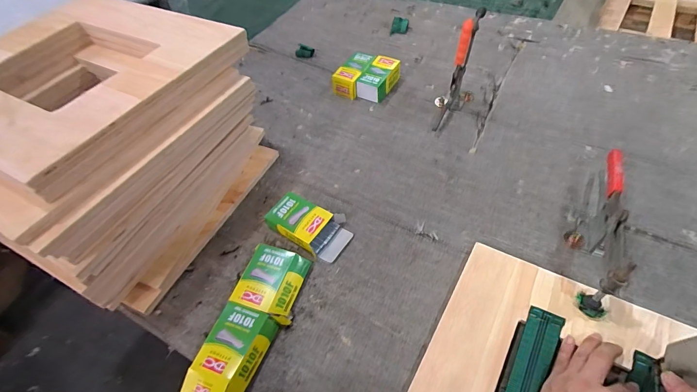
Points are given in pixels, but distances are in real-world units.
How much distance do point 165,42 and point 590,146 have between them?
0.85 metres

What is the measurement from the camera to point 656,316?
0.52 metres

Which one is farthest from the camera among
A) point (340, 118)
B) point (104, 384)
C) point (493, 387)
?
point (104, 384)

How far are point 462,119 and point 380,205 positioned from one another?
0.31m

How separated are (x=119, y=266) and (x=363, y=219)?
41.2 cm

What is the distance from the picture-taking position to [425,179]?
28.67 inches

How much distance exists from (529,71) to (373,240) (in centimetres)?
64.1

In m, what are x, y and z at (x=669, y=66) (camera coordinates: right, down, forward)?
(0.788, -0.319, 0.868)

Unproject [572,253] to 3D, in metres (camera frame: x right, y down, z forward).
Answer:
(0.382, 0.098, 0.605)

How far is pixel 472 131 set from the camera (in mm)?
798

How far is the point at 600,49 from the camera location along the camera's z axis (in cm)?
94.0

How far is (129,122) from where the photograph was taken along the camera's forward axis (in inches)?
19.42

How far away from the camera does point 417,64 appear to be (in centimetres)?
96.7

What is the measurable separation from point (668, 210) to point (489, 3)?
1943mm

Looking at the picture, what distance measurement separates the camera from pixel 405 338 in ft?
1.78

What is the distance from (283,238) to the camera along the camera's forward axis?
67.1 cm

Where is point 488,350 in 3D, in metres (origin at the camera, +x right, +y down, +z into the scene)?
(0.202, 0.223, 0.510)

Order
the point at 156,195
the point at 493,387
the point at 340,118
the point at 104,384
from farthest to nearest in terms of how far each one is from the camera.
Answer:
the point at 104,384 > the point at 340,118 > the point at 156,195 > the point at 493,387

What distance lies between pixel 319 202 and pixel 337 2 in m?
0.86

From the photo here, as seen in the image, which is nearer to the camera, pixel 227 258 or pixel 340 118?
pixel 227 258

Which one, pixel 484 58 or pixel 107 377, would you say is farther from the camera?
pixel 107 377

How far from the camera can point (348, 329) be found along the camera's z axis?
0.56m

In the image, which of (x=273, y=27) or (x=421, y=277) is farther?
(x=273, y=27)
